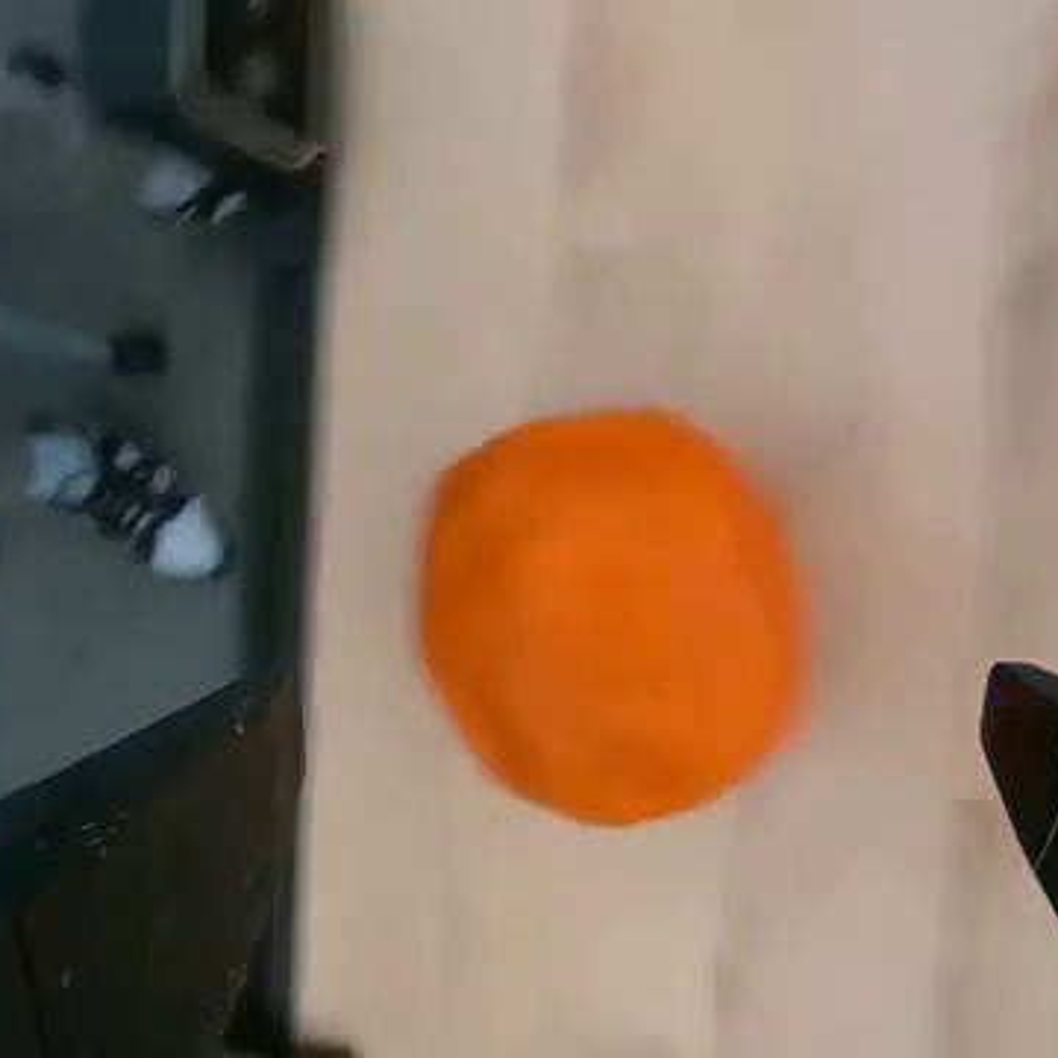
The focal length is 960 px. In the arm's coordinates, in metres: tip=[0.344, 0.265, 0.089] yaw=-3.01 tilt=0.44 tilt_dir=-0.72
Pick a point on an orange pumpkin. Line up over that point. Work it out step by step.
Orange pumpkin: at (612, 615)
Going straight down, the gripper lands at: (714, 651)
Offset right in the picture ~ -0.014 m
Offset up in the picture ~ 0.005 m
Picture right, in the arm's axes = (cos(yaw), sin(yaw)) = (cos(-3.01), sin(-3.01)) = (-0.991, -0.131)
Picture up, in the arm's axes = (-sin(yaw), cos(yaw)) = (0.131, -0.991)
Move = offset right * picture right + offset up * picture up = -0.014 * (-0.991, -0.131) + 0.005 * (0.131, -0.991) = (0.015, -0.003) m
New position = tip + move = (0.344, 0.265) + (0.015, -0.003) = (0.359, 0.262) m
Length of the move = sqrt(0.015**2 + (-0.003)**2) = 0.015 m
Lined up before moving (within 0.02 m)? 0.015 < 0.02, so yes
